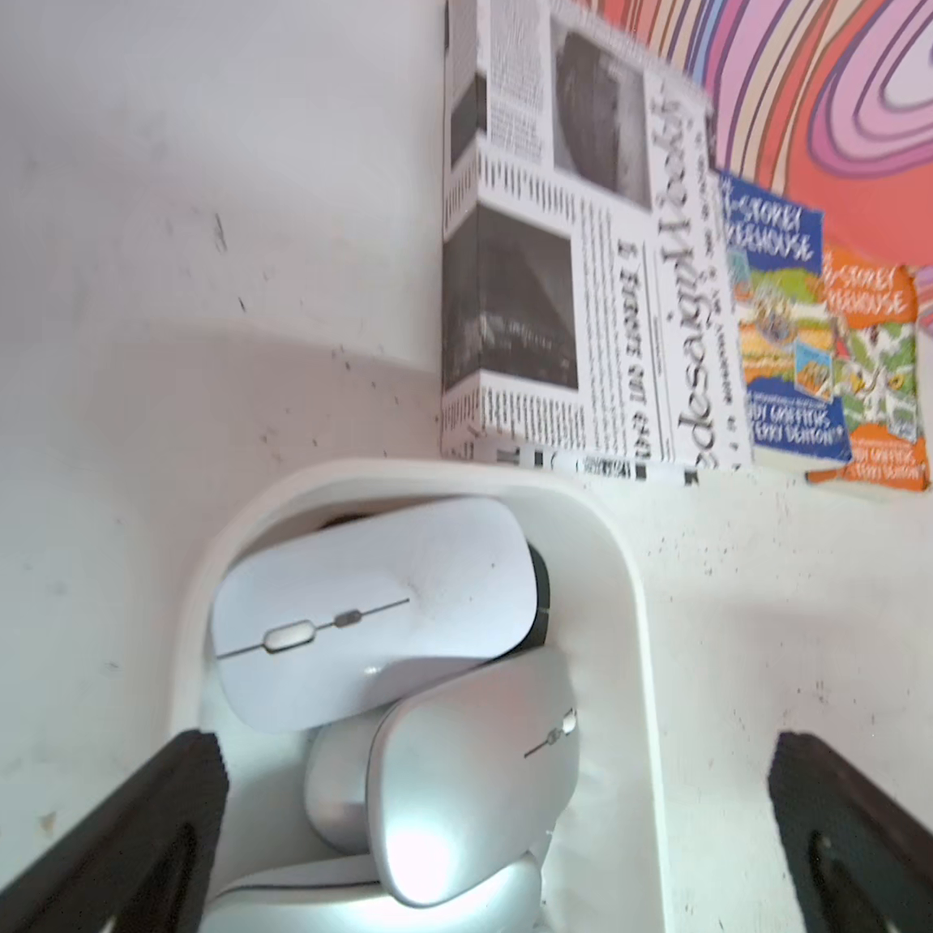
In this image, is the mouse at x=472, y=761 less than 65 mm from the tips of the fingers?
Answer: no
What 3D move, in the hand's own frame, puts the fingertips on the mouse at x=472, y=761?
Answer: left by 14 mm; down by 78 mm; forward by 57 mm
